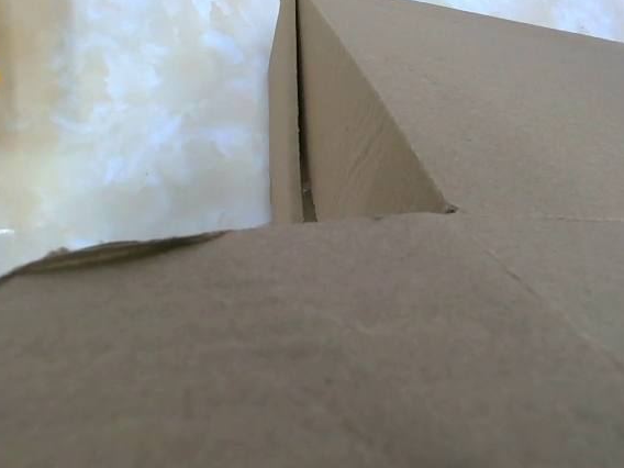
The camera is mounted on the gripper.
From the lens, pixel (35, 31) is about 8.7 inches away.
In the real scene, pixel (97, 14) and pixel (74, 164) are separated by 3.4 inches, point to point.
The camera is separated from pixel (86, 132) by 8.4 inches.
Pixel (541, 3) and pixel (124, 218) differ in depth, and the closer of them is pixel (124, 218).
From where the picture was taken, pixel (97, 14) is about 9.2 inches away.
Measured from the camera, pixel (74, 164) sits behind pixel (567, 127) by 3.7 inches.
